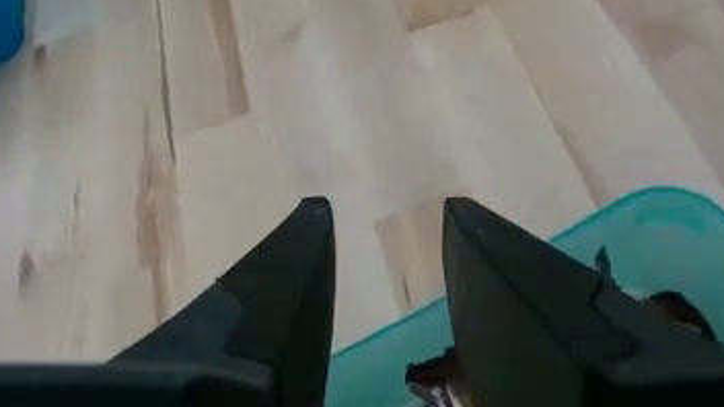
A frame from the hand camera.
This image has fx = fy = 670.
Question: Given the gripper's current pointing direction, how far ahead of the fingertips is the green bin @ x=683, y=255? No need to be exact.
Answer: 76 millimetres

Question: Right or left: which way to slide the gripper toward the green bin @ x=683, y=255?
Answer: right

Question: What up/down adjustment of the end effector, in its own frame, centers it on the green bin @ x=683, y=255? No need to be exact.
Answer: 54 millimetres down

